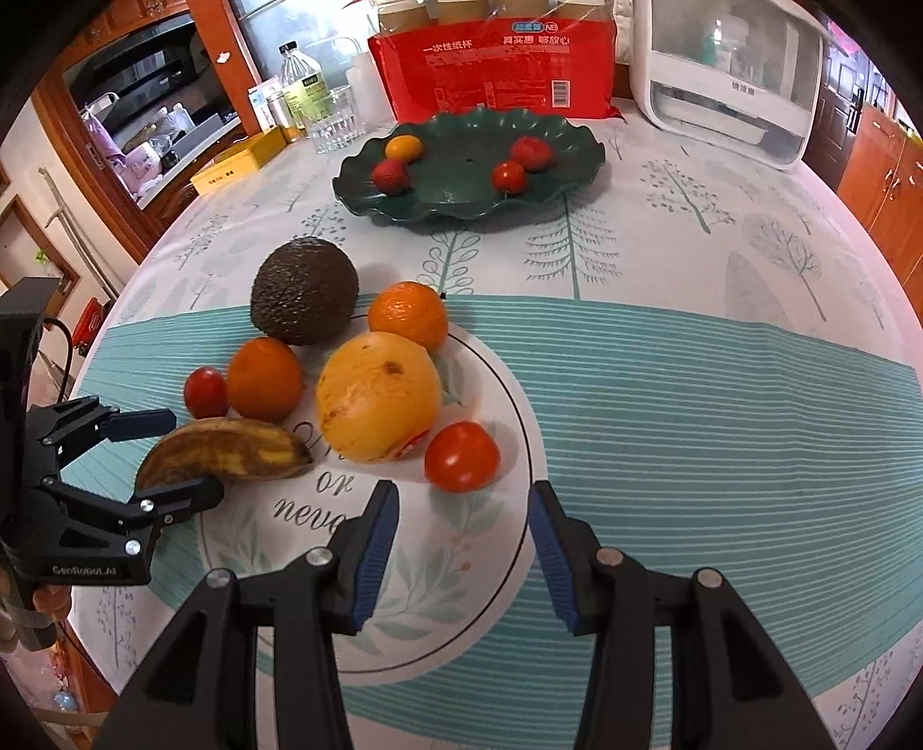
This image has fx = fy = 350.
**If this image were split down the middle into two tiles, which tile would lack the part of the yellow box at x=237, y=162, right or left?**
right

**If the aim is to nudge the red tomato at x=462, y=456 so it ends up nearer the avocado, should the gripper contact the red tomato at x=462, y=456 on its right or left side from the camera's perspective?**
right

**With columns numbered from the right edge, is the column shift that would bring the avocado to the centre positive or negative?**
negative

